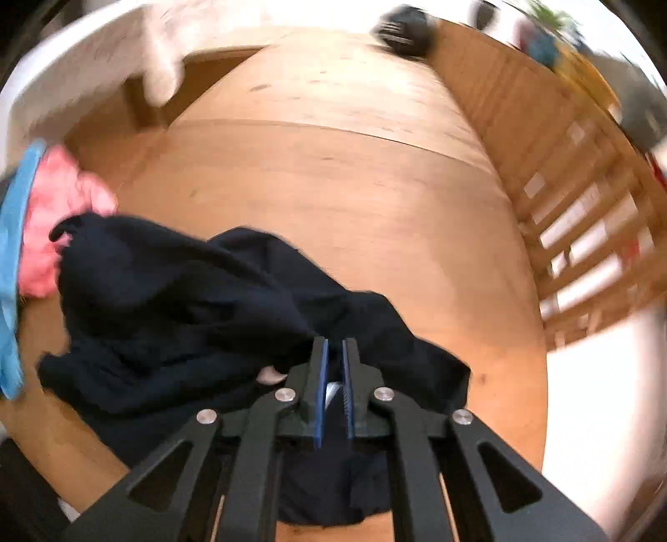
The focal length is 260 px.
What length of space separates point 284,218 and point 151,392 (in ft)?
0.72

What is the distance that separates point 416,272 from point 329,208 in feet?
0.40

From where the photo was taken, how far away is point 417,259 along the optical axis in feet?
0.91

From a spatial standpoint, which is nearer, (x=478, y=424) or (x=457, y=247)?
(x=478, y=424)

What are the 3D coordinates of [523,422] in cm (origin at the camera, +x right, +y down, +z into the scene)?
(22.3, 16.9, 20.1)

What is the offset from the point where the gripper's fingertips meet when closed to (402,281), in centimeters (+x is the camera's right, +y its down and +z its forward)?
(7.2, -3.3, 13.3)

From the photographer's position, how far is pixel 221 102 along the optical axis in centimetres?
40.3

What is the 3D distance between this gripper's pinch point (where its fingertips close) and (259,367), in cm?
6.4

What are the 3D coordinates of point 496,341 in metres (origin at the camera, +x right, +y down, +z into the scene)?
(0.187, 0.073, 0.244)

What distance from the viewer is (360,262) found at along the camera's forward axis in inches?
10.50

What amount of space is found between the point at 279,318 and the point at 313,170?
23.9 cm

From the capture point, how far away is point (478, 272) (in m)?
0.28

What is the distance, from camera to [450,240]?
0.30 meters

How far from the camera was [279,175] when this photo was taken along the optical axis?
1.022 feet

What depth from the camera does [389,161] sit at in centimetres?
35.1

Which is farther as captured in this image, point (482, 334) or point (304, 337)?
point (482, 334)

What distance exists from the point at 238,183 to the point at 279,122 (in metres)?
0.17

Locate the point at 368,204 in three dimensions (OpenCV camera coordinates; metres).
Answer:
(0.044, -0.089, 0.304)

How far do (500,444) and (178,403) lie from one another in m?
0.19

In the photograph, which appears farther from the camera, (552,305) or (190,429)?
(552,305)

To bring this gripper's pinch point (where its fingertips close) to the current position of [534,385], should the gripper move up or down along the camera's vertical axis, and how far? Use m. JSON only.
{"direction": "down", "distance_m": 0.095}

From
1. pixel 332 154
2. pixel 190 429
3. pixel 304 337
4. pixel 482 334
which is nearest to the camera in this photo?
pixel 190 429

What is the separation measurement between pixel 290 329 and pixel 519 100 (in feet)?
1.76

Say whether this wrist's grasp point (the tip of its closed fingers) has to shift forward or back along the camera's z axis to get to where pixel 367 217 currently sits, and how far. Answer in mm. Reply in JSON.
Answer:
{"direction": "forward", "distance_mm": 166}

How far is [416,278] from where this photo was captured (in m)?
0.27

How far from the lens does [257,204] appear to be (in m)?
0.29

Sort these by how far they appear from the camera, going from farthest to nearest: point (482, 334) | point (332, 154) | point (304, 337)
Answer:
point (332, 154) → point (482, 334) → point (304, 337)
